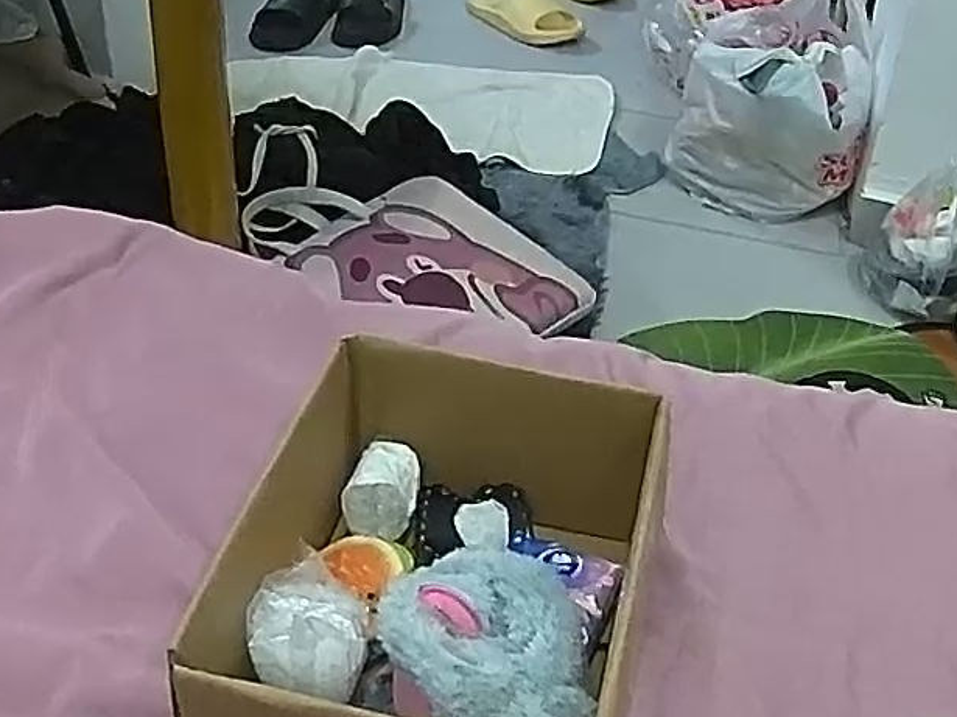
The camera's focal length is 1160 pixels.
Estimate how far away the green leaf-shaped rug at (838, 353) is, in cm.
145.3
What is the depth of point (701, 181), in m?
1.585
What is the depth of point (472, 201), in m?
1.521
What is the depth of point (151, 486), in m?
0.568
